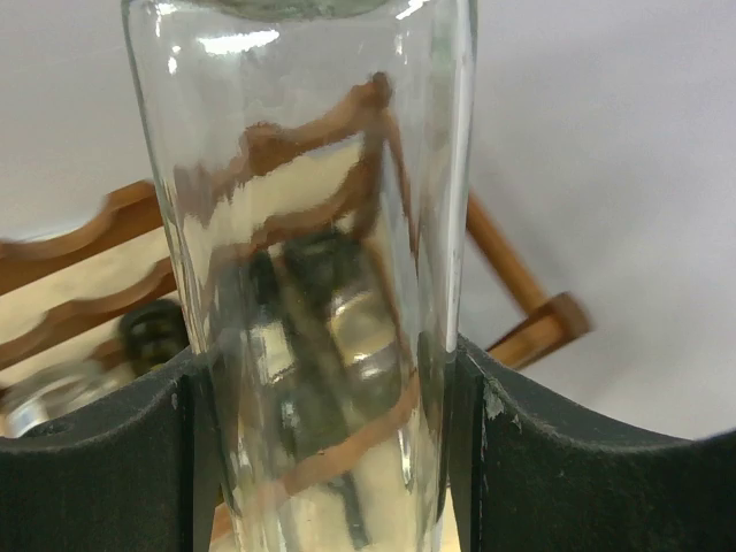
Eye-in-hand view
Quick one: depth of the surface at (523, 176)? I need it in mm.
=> 435
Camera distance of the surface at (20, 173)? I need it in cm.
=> 48.2
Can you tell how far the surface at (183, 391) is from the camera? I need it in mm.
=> 93
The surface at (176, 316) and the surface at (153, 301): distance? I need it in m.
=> 0.027
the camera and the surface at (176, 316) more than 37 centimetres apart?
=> yes
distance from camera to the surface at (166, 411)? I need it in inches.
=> 3.3
